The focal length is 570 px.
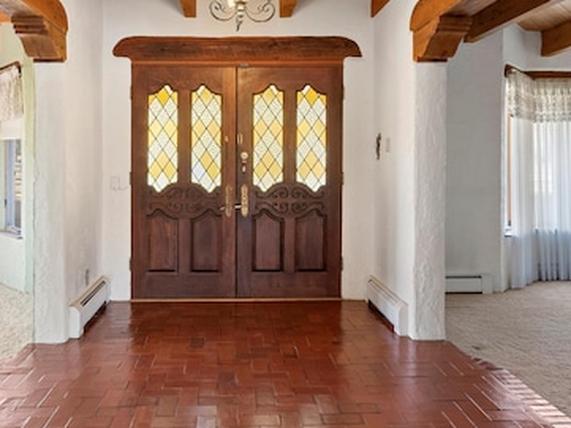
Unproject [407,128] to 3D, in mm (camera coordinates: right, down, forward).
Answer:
(900, -642, 4306)

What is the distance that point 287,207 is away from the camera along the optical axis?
534 centimetres

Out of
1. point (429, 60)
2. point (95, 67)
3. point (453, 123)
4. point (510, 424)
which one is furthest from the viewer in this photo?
point (453, 123)

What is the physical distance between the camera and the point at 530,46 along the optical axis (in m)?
6.47

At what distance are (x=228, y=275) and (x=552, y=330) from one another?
2.69 metres

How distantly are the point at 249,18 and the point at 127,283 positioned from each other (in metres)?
2.65

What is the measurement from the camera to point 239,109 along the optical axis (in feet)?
17.1

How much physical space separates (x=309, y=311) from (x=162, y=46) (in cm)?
270

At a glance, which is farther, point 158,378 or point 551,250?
point 551,250

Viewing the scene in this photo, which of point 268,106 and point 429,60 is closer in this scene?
point 429,60

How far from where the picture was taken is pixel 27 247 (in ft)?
17.9

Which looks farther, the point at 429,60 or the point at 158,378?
the point at 429,60

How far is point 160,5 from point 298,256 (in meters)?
2.64

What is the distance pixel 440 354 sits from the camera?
3991 millimetres

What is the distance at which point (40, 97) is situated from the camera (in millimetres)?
3805

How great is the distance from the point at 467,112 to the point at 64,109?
390 centimetres

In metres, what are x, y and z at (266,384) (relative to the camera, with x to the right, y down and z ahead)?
(-0.12, 0.97, 3.38)

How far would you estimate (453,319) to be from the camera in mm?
4938

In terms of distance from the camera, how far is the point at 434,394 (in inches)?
131

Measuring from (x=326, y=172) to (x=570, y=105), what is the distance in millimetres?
3058

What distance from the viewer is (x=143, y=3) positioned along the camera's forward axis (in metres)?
5.02

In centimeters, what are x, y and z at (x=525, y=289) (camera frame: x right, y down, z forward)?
(244, 76, 615)

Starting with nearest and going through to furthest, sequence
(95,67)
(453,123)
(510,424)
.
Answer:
1. (510,424)
2. (95,67)
3. (453,123)
